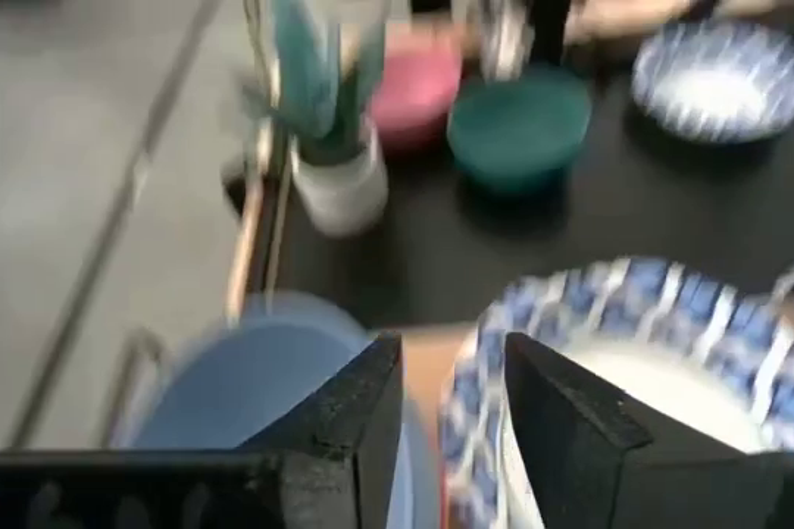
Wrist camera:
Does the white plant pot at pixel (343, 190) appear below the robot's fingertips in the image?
No
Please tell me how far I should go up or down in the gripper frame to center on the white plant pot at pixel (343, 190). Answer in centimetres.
3.9 centimetres down
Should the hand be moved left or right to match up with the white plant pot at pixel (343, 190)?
Left
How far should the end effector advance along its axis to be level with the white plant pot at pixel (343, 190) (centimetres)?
40.9 centimetres
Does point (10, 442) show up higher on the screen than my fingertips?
No
